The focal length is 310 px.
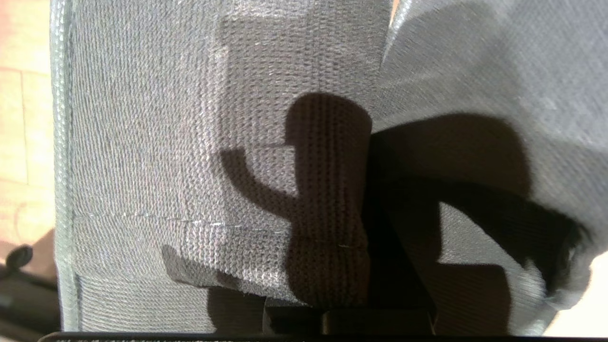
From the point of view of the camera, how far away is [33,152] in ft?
1.745

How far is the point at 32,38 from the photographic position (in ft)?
1.619

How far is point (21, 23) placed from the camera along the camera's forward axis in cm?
49.2

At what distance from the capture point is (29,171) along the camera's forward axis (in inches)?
21.27

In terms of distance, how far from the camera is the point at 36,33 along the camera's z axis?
491mm

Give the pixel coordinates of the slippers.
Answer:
[166, 143]
